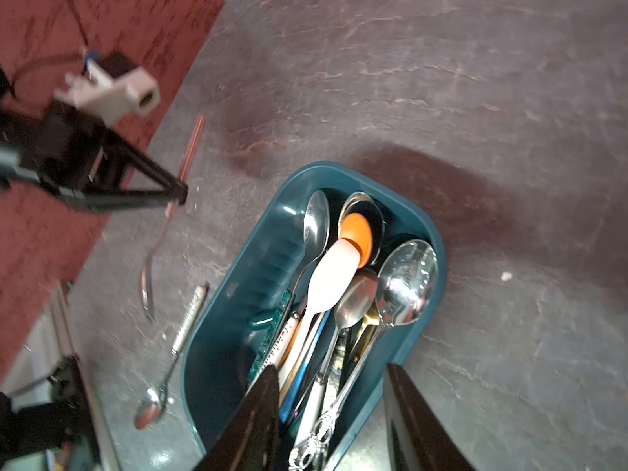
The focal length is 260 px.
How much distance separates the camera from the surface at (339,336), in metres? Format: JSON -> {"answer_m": 0.222}
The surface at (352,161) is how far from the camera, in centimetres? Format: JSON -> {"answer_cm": 29.5}
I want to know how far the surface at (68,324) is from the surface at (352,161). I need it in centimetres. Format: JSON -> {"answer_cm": 64.6}
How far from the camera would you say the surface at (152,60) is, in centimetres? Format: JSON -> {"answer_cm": 57.1}
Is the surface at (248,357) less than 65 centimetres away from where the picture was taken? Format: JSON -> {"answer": true}
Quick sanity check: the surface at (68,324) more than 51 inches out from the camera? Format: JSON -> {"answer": false}
